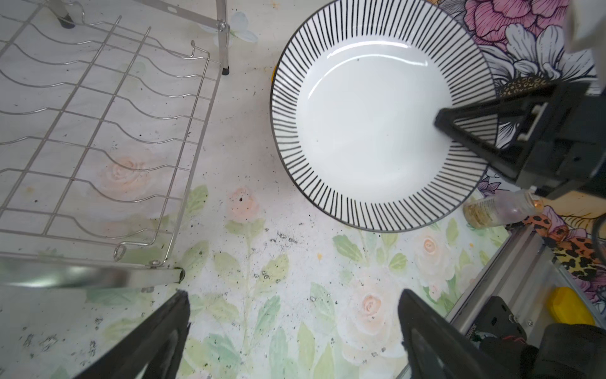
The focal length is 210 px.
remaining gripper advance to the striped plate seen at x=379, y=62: 182 millimeters
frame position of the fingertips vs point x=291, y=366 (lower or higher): Higher
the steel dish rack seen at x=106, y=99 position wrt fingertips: Left by 259 millimeters, then up by 52 millimeters, then forward by 255 millimeters
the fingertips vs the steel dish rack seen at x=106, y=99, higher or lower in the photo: Lower
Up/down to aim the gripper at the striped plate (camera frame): Up
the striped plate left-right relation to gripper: Right
